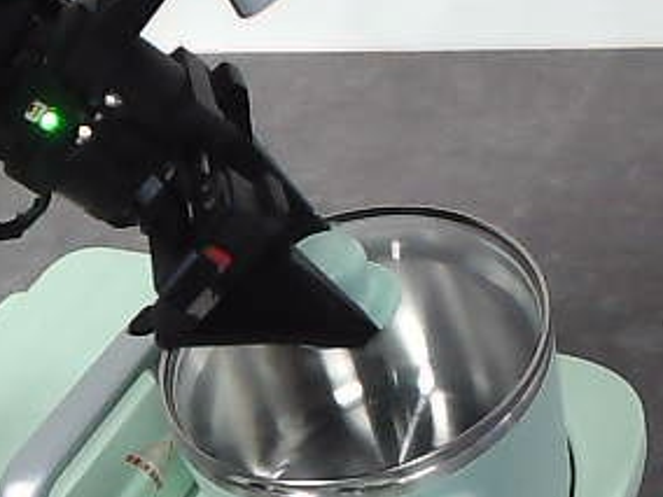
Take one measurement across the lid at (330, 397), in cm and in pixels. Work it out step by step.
Real span ≈ 14.9 cm
Opposite edges: (224, 485), (518, 244)
Apparent span = √((518 − 224)² + (485 − 244)²) = 380 px
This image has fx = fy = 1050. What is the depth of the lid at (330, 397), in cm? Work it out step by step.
Depth = focal length × real span ÷ apparent span = 1050 × 14.9 ÷ 380 = 41.2 cm
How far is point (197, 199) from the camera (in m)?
0.352
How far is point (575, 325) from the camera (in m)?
0.587
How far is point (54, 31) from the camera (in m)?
0.325
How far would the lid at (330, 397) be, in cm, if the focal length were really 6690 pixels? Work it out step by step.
Depth = focal length × real span ÷ apparent span = 6690 × 14.9 ÷ 380 = 262.3 cm
